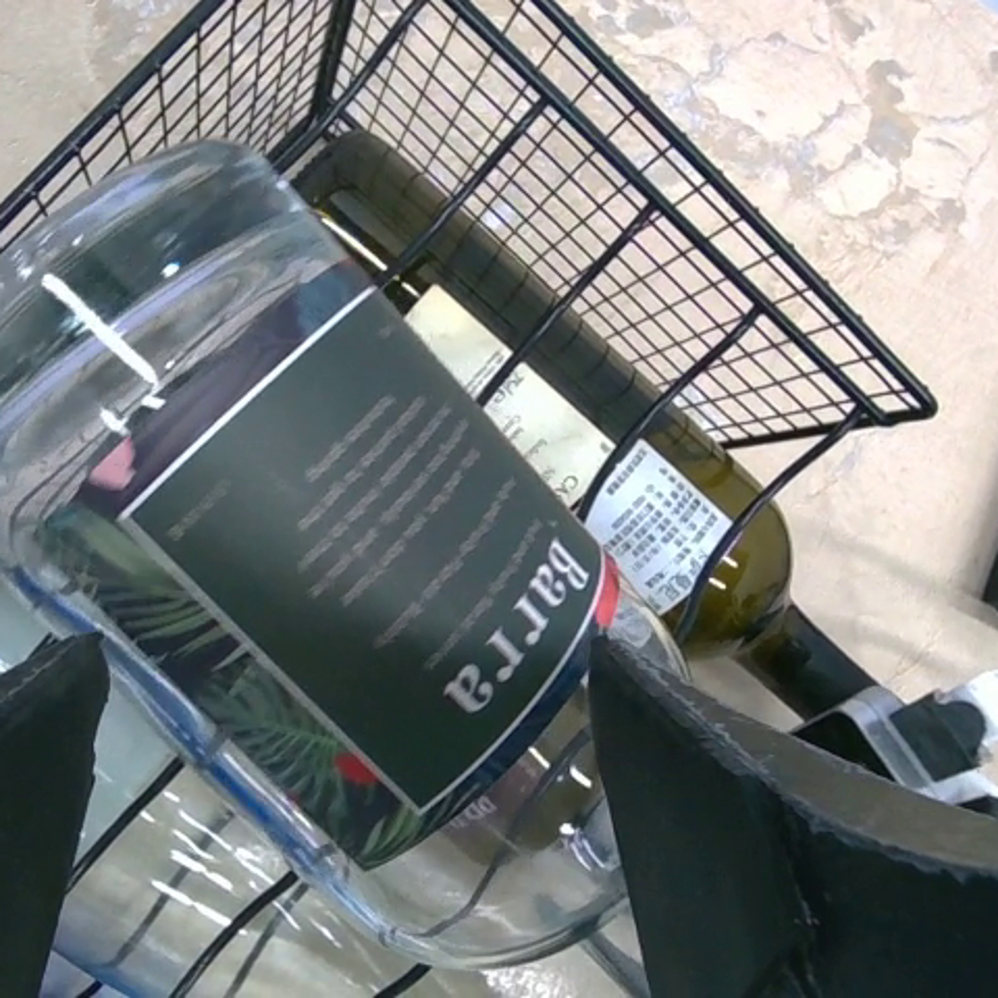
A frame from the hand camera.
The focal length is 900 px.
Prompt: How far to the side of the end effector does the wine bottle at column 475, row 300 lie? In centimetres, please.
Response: My estimate is 3.3 centimeters right.

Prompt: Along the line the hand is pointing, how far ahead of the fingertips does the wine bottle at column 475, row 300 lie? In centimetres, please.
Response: Something like 14.9 centimeters.

